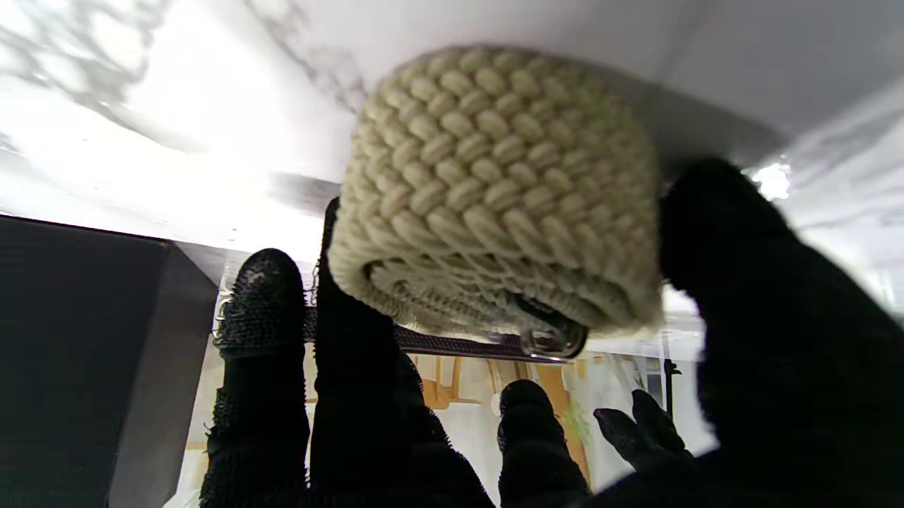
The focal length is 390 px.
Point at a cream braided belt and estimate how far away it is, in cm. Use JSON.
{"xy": [497, 238], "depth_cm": 5.2}
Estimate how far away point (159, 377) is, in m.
0.187
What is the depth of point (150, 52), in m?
0.063
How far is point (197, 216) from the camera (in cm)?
14.0
